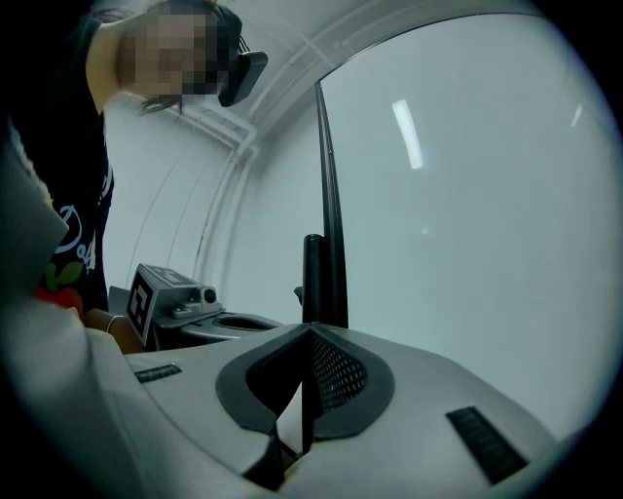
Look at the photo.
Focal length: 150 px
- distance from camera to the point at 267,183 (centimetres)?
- approximately 152.5 centimetres
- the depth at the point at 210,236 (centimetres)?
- approximately 121.7 centimetres
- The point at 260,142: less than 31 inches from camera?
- no
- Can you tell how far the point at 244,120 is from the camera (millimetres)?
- approximately 1328 millimetres
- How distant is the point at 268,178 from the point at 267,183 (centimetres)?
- approximately 8.1 centimetres
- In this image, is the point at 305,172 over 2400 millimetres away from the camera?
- no
